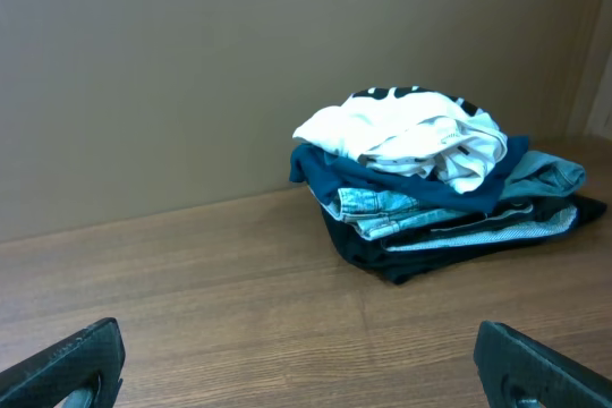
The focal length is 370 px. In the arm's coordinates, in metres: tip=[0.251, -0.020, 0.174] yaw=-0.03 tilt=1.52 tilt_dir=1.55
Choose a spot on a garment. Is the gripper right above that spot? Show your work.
Garment: pixel (405, 130)
Spot straight below the gripper: below the image
Gap right in the image ~ 0.097 m
Gap up in the image ~ 0.328 m
Image right, in the arm's axes = (cos(yaw), sin(yaw)) = (cos(-0.03), sin(-0.03)) = (1.000, -0.030)
Image up, in the arm's axes = (-sin(yaw), cos(yaw)) = (0.030, 1.000)
Move = gap right * image right + gap up * image up = 0.097 * (1.000, -0.030) + 0.328 * (0.030, 1.000) = (0.107, 0.325) m
New position = tip + move = (0.251, -0.020) + (0.107, 0.325) = (0.358, 0.305) m
Distance to move = sqrt(0.107**2 + 0.325**2) = 0.342 m
Lined up (within 0.02 m)? 0.342 >= 0.02, so no
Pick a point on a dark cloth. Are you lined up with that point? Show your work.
Dark cloth: pixel (331, 171)
Spot straight below the gripper: below the image
Gap right in the image ~ 0.011 m
Gap up in the image ~ 0.322 m
Image right, in the arm's axes = (cos(yaw), sin(yaw)) = (cos(-0.03), sin(-0.03)) = (1.000, -0.030)
Image up, in the arm's axes = (-sin(yaw), cos(yaw)) = (0.030, 1.000)
Move = gap right * image right + gap up * image up = 0.011 * (1.000, -0.030) + 0.322 * (0.030, 1.000) = (0.021, 0.322) m
New position = tip + move = (0.251, -0.020) + (0.021, 0.322) = (0.272, 0.302) m
Distance to move = sqrt(0.021**2 + 0.322**2) = 0.323 m
Lined up (within 0.02 m)? 0.323 >= 0.02, so no
